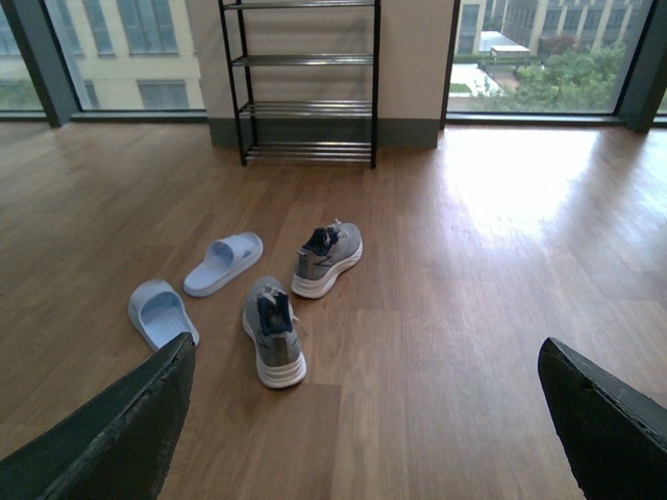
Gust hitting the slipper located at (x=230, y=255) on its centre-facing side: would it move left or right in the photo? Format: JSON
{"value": "left"}

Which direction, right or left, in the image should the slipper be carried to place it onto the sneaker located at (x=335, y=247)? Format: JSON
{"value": "right"}

